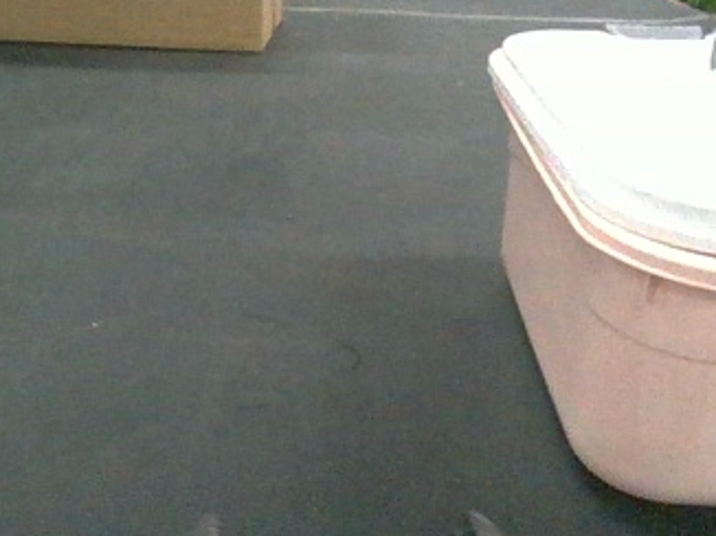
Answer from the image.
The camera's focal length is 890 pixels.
(1) Order the spot at (104, 288) and the spot at (12, 501) by distance to the camera: which is closest? Tell me briefly.
Solution: It's the spot at (12, 501).
(2) Please tell me the depth of the spot at (321, 196) as seen from the camera. (Unit: centimetres) Tell me briefly.
Solution: Somewhere near 79.4 centimeters.
(3) Now find how far the box at (706, 352) is from the spot at (12, 501). (Unit: centimetres) Tell me briefly.
Solution: Just about 32.5 centimeters.
(4) When you look at this picture and think about how far things are from the camera, which would you say is nearer, the spot at (176, 495) or the spot at (651, 222)? Tell me briefly.
Solution: Should be the spot at (651, 222).
(5) For this image, is the camera closer to the spot at (240, 45) or not, when compared with the box at (706, 352)? Return a boolean.
Solution: false
(6) Check whether the distance from the camera to the spot at (403, 321) exceeds 100 centimeters. Return a boolean.
Solution: false
